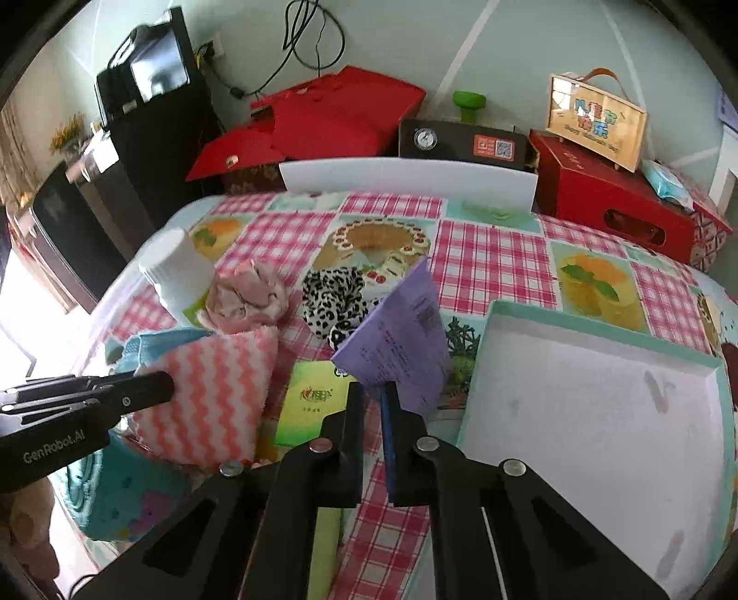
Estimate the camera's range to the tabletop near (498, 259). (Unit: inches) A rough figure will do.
approx. 10 in
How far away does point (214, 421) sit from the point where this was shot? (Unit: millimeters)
approx. 145 mm
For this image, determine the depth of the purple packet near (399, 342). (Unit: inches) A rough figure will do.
approx. 5 in
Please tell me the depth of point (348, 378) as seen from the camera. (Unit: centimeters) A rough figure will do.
approx. 17 cm
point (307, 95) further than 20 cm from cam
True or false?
true
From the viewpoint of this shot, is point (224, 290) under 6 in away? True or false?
false
